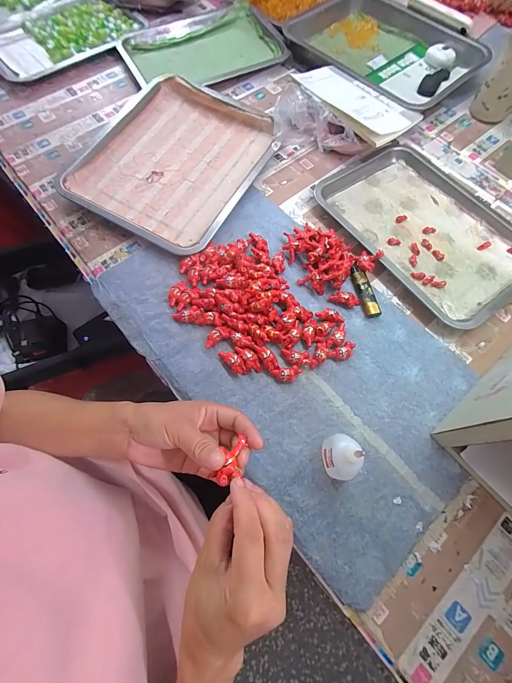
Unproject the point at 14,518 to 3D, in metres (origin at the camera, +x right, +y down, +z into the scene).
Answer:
(-0.174, 0.128, 0.221)

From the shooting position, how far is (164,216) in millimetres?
476

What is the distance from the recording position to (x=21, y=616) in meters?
0.199

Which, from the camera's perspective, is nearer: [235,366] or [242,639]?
[242,639]

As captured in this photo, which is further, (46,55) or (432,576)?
(46,55)

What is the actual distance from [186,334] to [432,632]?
40.5 centimetres

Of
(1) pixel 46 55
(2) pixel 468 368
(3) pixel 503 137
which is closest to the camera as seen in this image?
(2) pixel 468 368

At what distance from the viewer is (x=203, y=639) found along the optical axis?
0.713ft

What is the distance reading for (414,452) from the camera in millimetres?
357

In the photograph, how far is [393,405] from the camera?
0.376m

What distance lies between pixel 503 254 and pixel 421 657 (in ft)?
1.661

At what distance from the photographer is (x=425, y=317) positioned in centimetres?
42.4

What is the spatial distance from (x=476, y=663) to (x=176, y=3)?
3.954ft

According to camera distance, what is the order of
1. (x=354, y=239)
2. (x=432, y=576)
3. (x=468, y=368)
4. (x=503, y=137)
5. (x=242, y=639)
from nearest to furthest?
(x=242, y=639)
(x=432, y=576)
(x=468, y=368)
(x=354, y=239)
(x=503, y=137)

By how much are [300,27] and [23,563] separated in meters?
0.966

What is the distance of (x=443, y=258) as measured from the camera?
451mm

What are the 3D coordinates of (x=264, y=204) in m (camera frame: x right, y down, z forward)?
(0.014, -0.220, 0.495)

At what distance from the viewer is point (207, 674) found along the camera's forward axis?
222 millimetres

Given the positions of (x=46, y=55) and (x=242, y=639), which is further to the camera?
(x=46, y=55)

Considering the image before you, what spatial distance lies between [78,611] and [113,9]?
40.72 inches

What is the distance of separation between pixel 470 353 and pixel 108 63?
0.852 metres

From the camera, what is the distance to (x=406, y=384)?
386 millimetres

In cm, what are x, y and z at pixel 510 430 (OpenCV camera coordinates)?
(21.5, 7.6, 26.1)
